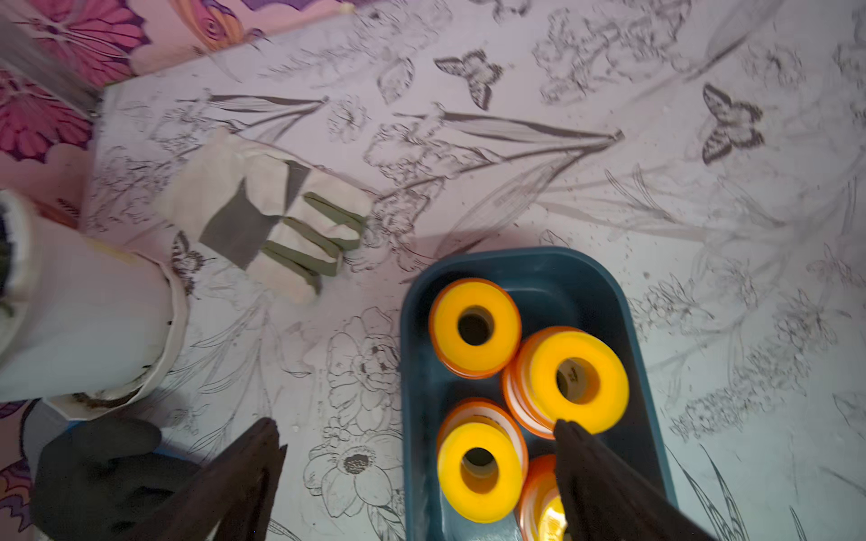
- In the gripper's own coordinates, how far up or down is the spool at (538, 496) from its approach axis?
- down: 15.1 cm
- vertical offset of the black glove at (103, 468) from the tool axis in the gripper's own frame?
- down: 19.5 cm
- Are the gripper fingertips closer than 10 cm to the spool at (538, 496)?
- no
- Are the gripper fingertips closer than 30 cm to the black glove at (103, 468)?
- no
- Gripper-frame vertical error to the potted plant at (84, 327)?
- down: 7.0 cm
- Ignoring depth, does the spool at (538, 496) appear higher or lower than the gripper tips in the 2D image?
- lower
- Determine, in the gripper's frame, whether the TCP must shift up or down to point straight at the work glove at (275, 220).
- down
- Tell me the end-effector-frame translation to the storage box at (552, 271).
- right: 11.5 cm, then down: 3.6 cm, then forward: 17.1 cm
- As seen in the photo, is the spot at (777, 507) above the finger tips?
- no
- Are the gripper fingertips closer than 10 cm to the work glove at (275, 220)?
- no
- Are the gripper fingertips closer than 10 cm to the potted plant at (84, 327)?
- no
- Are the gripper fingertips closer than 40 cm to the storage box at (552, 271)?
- yes
